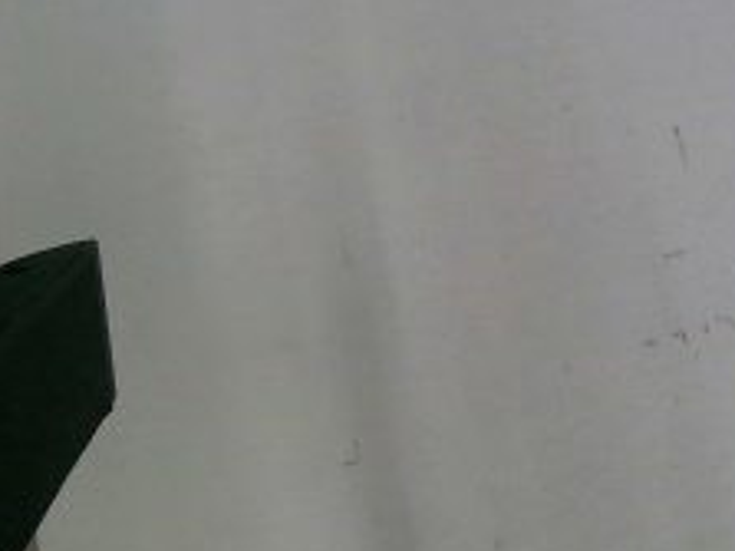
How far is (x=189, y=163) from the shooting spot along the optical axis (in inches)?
9.47

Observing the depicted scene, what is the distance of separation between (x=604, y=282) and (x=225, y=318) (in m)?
0.127

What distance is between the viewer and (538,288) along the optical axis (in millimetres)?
241

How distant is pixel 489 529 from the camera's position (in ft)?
0.761

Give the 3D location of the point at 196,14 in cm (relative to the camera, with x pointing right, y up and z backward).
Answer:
(-6.0, 9.2, -24.6)

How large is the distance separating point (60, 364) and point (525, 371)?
179 mm

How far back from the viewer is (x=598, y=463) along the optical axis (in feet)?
0.774

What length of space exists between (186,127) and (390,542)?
0.496ft

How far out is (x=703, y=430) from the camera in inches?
9.40

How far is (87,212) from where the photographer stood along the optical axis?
237 mm

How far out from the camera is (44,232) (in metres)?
0.236

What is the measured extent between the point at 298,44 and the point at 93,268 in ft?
0.577

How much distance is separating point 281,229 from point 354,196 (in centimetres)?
2.7

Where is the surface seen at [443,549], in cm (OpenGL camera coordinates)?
(2.4, -8.6, -23.1)

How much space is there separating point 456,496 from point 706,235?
12.3cm

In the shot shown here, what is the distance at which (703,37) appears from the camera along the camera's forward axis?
25.5 centimetres

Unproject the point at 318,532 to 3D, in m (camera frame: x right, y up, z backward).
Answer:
(-0.015, -0.080, -0.229)

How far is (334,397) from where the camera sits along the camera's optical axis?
234 mm
